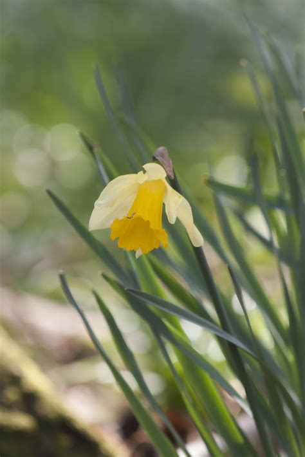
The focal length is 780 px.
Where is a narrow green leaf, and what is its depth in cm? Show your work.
Position in the image: (193, 373)
Edge pixels: (104, 275), (243, 448)
Apparent span = √((243 - 104)² + (448 - 275)²) = 222 px
True span ≈ 13.0 cm
Depth = focal length × true span / apparent span = 780 × 13.0 / 222 = 45.7 cm
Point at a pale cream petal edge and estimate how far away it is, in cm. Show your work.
Position in the image: (181, 214)
Edge pixels: (165, 181), (201, 245)
Apparent span = √((201 - 165)² + (245 - 181)²) = 73 px
True span ≈ 3.7 cm
Depth = focal length × true span / apparent span = 780 × 3.7 / 73 = 39.5 cm
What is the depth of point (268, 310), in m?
0.529
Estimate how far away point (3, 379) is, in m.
0.658
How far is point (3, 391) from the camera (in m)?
0.646
